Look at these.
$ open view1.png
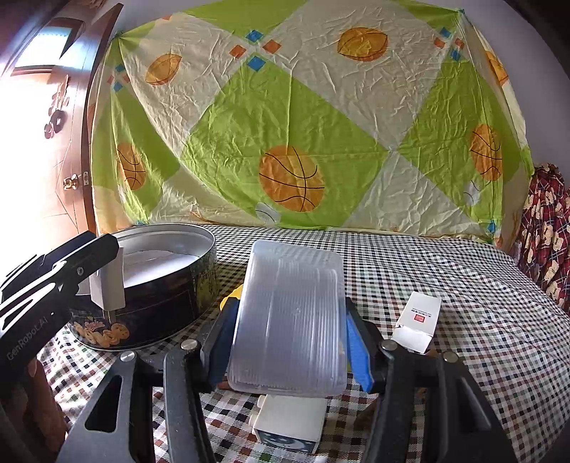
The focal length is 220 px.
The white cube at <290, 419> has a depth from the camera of 95 millimeters.
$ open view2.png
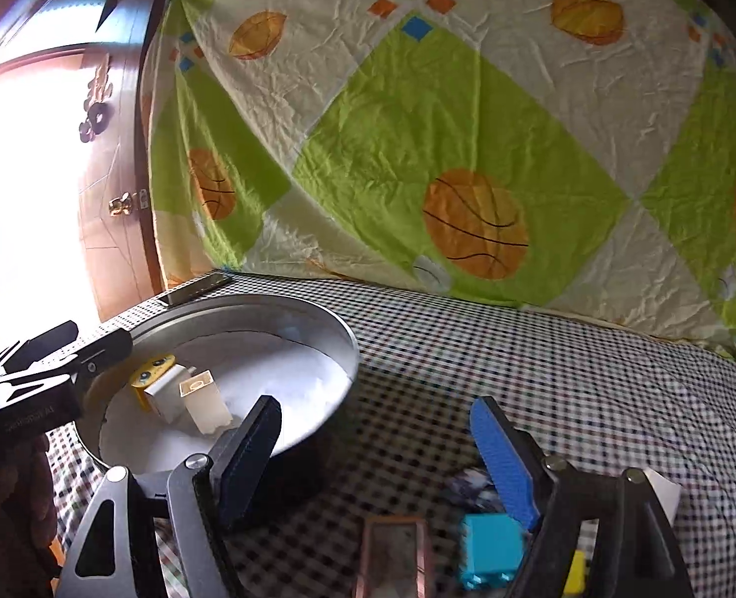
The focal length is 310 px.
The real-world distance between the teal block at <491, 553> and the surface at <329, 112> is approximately 532 millimeters.
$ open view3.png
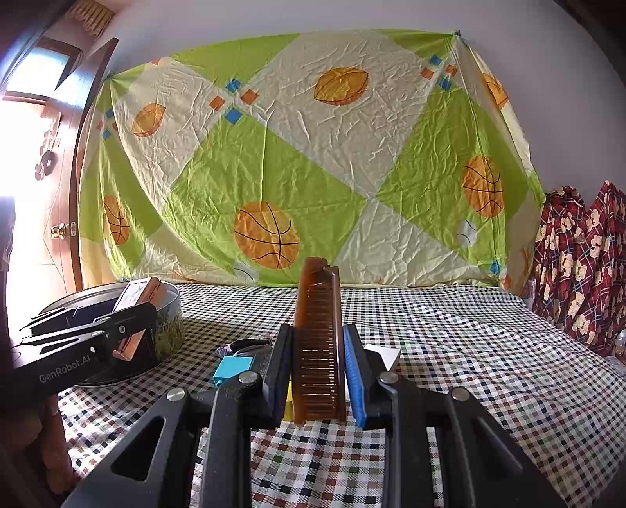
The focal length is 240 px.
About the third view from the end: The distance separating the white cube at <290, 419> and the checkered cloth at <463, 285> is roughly 340 millimeters.
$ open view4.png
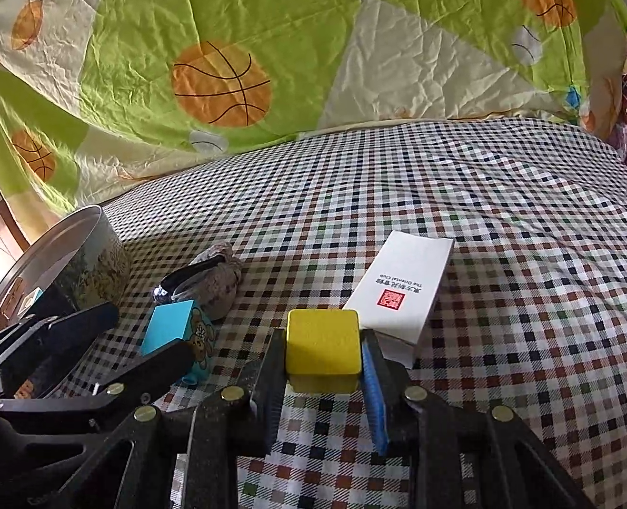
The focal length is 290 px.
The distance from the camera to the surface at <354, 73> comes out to 356 millimeters.
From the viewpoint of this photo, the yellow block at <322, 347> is 105 millimeters away.
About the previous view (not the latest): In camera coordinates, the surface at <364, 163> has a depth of 489 millimeters.
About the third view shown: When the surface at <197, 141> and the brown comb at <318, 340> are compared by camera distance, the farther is the surface at <197, 141>.
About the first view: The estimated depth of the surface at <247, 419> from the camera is 115 millimeters.
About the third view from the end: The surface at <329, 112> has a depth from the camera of 408 millimeters.
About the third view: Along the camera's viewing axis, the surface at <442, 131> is 455 millimeters out.
